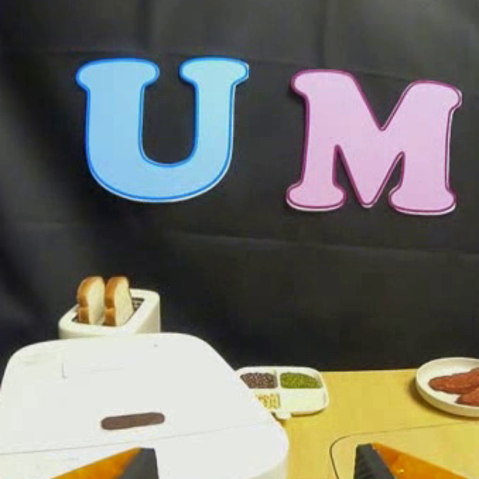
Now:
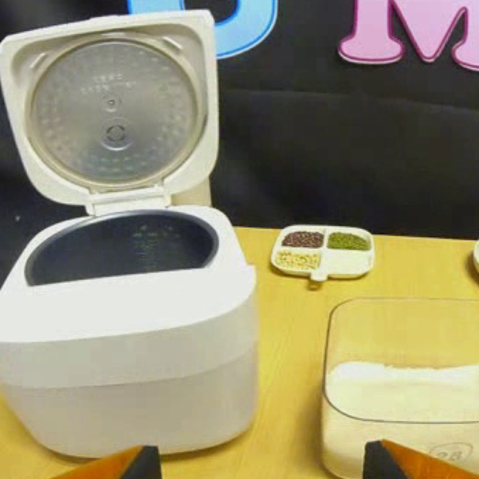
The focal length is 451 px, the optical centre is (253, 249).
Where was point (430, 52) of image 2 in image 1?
[369, 198]
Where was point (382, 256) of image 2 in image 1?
[333, 392]
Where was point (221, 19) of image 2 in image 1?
[177, 159]
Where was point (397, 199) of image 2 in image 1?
[335, 340]
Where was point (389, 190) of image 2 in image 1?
[328, 327]
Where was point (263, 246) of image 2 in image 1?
hidden
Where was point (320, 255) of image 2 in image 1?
[277, 394]
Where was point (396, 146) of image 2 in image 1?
[335, 286]
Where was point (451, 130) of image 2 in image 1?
[385, 269]
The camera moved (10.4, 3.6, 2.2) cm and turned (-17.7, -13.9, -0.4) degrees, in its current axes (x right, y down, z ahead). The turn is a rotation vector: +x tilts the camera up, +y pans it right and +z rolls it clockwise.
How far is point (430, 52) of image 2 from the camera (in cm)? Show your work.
In image 1: (369, 198)
Lens distortion: too large to triangulate
Estimated depth ≈ 66.7 cm
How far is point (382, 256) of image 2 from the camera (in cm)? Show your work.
In image 1: (333, 392)
Lens distortion: too large to triangulate
Estimated depth ≈ 70.2 cm
